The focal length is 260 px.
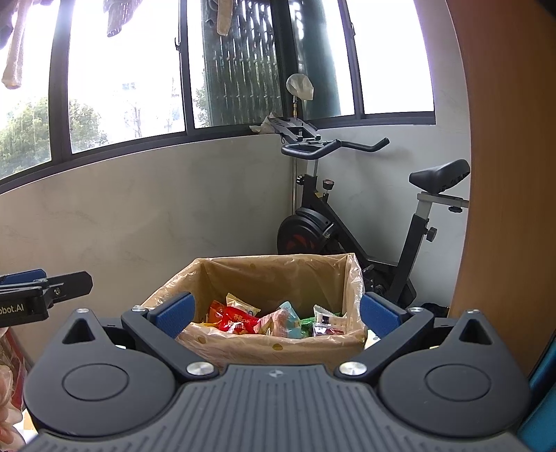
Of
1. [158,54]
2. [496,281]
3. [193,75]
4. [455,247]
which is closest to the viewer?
[496,281]

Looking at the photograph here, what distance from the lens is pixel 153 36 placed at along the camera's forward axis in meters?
1.049

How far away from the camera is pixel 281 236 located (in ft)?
5.020

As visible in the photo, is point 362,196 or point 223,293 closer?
point 223,293

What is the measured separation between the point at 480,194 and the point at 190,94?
1450 mm

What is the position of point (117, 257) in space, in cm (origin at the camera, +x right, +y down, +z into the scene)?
(-77.3, 12.9, 107.5)

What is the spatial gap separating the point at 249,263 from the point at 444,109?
3.382ft

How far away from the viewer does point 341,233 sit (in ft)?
3.914

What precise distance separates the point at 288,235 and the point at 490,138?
118.5cm

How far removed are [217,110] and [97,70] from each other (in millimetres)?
797

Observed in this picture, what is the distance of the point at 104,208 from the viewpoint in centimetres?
99.9

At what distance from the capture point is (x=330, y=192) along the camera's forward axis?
152.1cm

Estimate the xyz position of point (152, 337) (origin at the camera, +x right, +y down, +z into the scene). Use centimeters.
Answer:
(-3.8, 3.2, 6.7)

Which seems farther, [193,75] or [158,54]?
[193,75]

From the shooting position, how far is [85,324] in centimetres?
6.7

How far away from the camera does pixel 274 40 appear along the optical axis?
1.578 metres

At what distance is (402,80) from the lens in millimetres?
1075

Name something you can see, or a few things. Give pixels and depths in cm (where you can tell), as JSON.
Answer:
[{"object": "cardboard box", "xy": [275, 348], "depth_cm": 25.5}, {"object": "black exercise bike", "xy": [343, 231], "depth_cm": 117.6}, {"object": "wooden panel", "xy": [514, 174]}]
